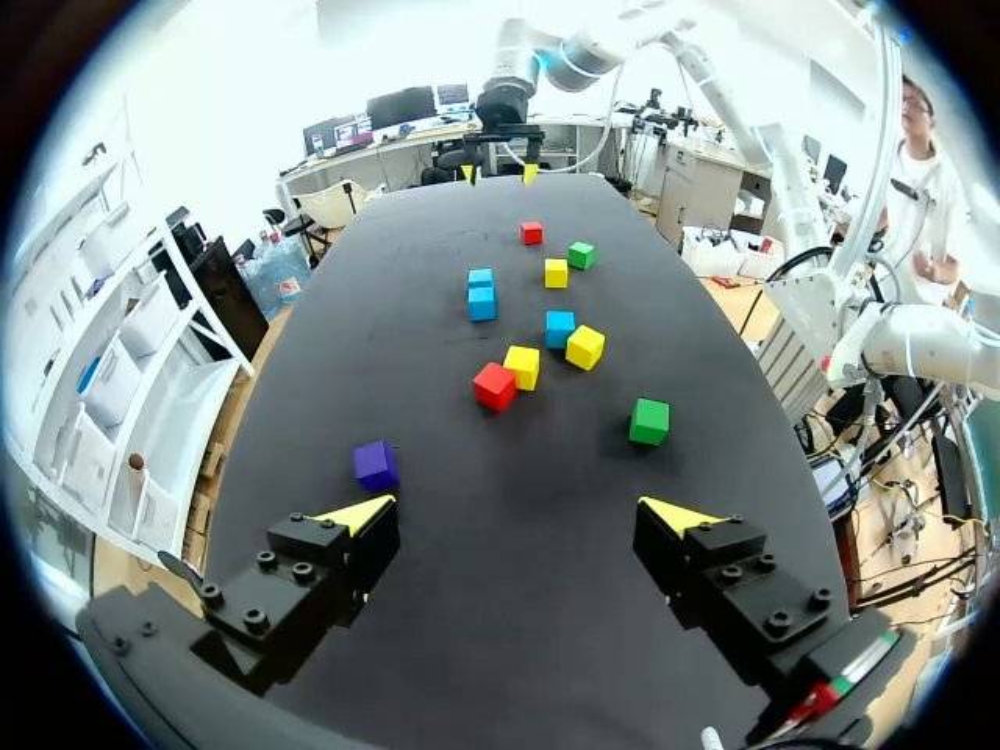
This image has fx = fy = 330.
If the green cube @ (x=650, y=414) were moved halfway toward the purple cube @ (x=377, y=472), would it then be right of the purple cube @ (x=377, y=472) in the camera's view?
=> Yes
Nudge the purple cube @ (x=377, y=472) a little rightward in the picture: are the yellow cube @ (x=585, y=347) and the purple cube @ (x=377, y=472) then closer together or further apart?
=> Closer together
If the green cube @ (x=650, y=414) and the red cube @ (x=494, y=383) were packed in a box in reverse order from how the photo shows them, which side would the green cube @ (x=650, y=414) be on, left or right?
=> Left
